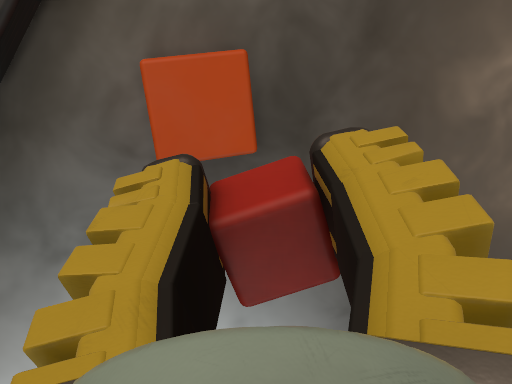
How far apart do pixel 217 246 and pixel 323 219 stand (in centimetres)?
3.0

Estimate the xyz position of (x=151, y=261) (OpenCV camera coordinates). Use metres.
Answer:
(-0.022, 0.014, 0.085)

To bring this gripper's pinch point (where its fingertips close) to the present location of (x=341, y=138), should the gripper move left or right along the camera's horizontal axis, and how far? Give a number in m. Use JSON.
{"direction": "right", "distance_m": 0.020}

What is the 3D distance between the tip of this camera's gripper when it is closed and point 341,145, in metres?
0.028

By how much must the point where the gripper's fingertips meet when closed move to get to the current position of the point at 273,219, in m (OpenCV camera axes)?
(0.002, 0.003, -0.009)

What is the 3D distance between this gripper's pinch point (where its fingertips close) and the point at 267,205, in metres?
0.010

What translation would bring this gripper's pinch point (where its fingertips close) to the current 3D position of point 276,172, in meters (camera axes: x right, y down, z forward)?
(0.003, -0.011, 0.005)

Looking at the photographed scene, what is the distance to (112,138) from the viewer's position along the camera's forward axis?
0.273 metres

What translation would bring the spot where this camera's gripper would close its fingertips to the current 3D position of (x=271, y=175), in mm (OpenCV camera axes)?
(2, -10, 5)

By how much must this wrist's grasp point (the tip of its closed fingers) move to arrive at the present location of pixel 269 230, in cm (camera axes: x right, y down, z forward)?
(0.1, 0.6, -0.8)

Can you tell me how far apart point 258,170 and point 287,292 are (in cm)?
3.9

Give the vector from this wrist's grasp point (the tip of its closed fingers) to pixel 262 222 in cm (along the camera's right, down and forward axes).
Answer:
(-0.1, 0.3, -0.9)

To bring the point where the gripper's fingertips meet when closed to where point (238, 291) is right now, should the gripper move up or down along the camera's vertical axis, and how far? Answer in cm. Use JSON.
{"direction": "down", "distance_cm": 2.4}

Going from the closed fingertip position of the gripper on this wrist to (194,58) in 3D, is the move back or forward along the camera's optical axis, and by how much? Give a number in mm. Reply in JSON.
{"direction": "forward", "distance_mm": 105}

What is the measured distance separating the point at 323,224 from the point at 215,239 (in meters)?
0.030

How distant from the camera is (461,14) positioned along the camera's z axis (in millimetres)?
302

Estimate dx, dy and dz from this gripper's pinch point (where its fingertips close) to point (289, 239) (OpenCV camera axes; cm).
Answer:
(0.6, 0.8, -0.6)

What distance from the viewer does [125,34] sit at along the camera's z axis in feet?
0.845

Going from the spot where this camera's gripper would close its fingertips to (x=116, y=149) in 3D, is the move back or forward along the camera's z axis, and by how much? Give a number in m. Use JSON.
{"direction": "forward", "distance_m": 0.157}

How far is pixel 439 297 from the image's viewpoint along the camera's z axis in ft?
0.211
